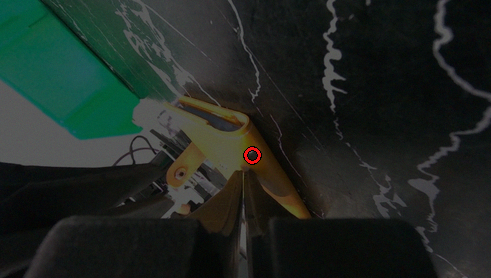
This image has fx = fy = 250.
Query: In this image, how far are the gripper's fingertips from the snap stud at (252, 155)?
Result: The snap stud at (252, 155) is 36 mm away.
